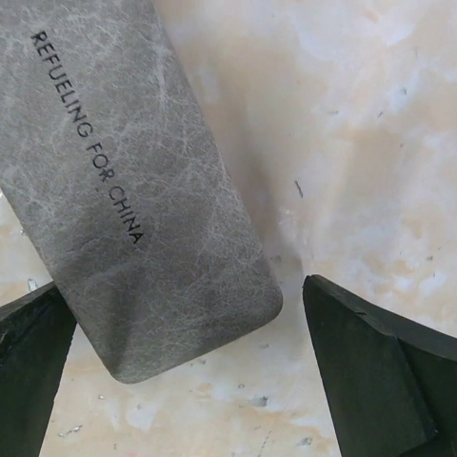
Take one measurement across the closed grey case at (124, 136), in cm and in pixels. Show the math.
Real size ≈ 6.4 cm
Endpoints: (10, 203), (193, 97)
Size in pixels = √((193 − 10)² + (203 − 97)²) = 211 px
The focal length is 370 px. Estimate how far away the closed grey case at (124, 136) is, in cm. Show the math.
Depth = focal length × real size ÷ size in pixels = 370 × 6.4 ÷ 211 = 11.2 cm
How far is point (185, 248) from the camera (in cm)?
11.8
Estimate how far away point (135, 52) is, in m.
0.107
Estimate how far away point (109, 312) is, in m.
0.120
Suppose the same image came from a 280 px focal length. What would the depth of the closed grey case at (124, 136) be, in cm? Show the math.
Depth = focal length × real size ÷ size in pixels = 280 × 6.4 ÷ 211 = 8.5 cm
